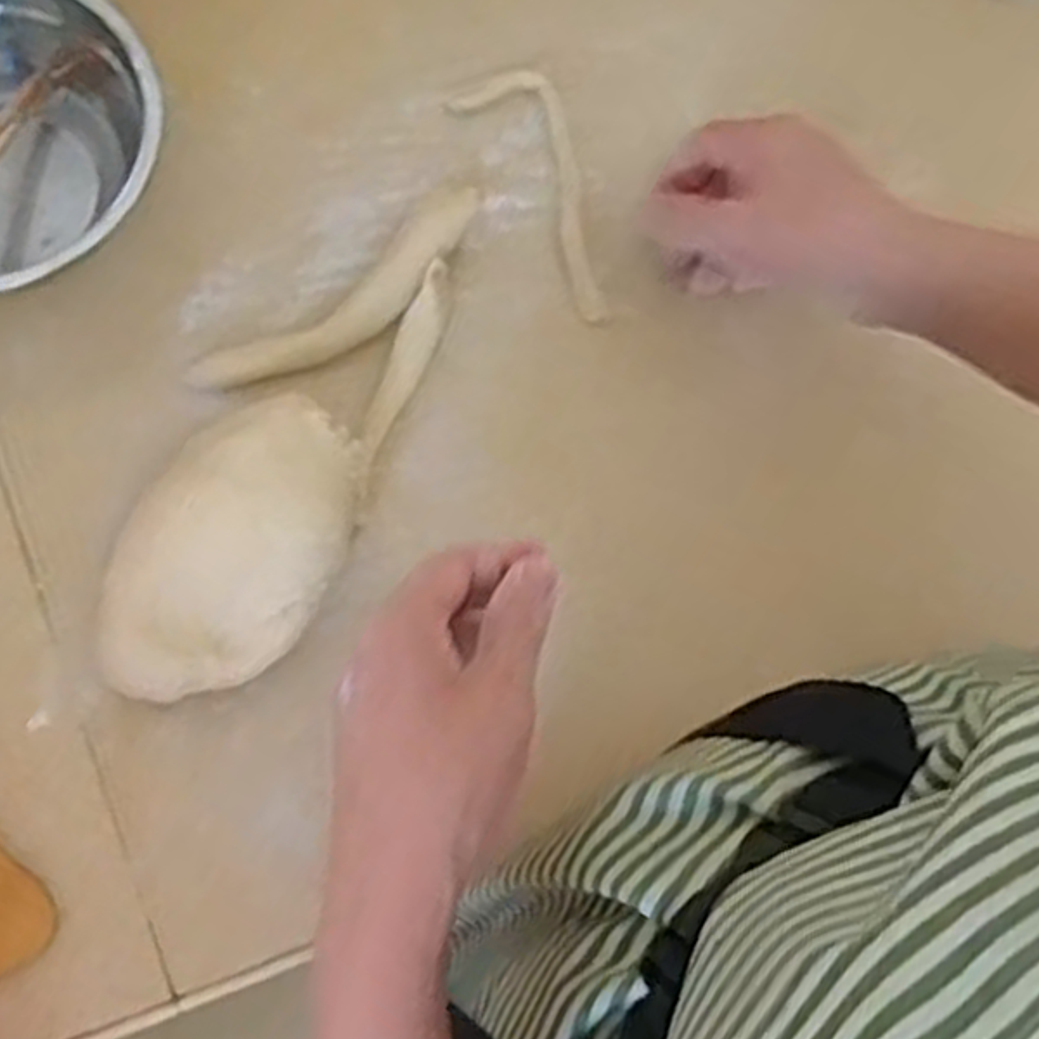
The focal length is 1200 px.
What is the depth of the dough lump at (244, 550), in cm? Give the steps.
Endpoints: (310, 398), (141, 704)
True size ~ 14.1 cm
Size in the image = sqrt((310 - 141)**2 + (704 - 398)**2) = 350 px
Depth = focal length * true size / size in the image = 1200 * 14.1 / 350 = 48.3 cm
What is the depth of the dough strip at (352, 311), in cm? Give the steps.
Endpoints: (205, 389), (480, 193)
True size ~ 15.1 cm
Size in the image = sqrt((480 - 205)**2 + (389 - 193)**2) = 338 px
Depth = focal length * true size / size in the image = 1200 * 15.1 / 338 = 53.6 cm
